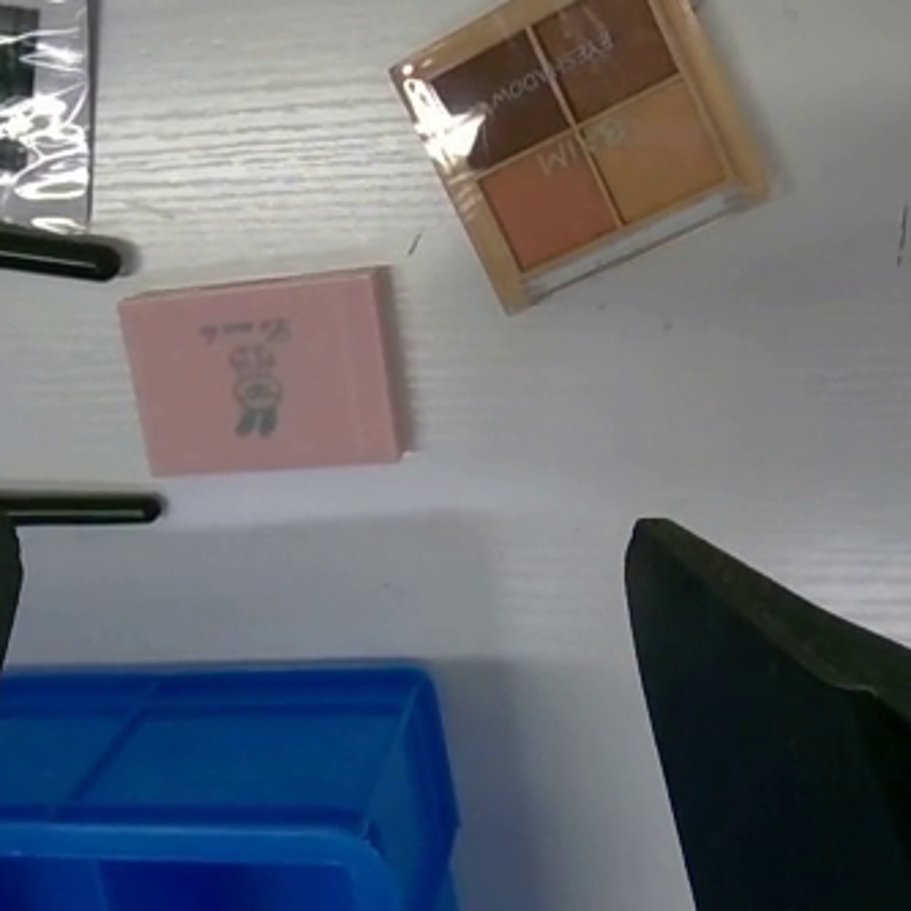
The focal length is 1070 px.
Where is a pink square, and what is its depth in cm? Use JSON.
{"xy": [260, 375], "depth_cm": 29.0}
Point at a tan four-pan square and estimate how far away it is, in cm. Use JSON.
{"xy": [582, 124], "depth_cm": 25.3}
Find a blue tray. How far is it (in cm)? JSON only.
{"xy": [175, 825], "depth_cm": 24.7}
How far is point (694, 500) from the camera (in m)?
0.277
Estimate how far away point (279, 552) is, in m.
0.313
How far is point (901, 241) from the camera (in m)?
0.248
